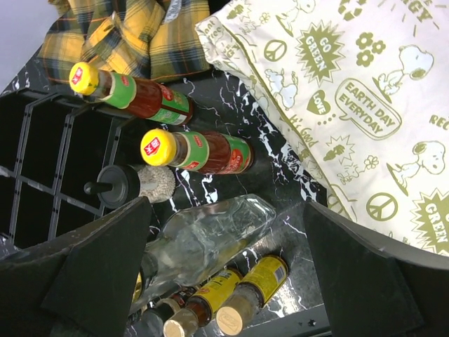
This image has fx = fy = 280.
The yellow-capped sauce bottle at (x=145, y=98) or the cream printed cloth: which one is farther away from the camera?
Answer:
yellow-capped sauce bottle
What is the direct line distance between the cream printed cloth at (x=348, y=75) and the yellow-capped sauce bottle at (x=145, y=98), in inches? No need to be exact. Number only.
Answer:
10
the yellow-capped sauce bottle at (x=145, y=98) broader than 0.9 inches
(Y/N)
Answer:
Y
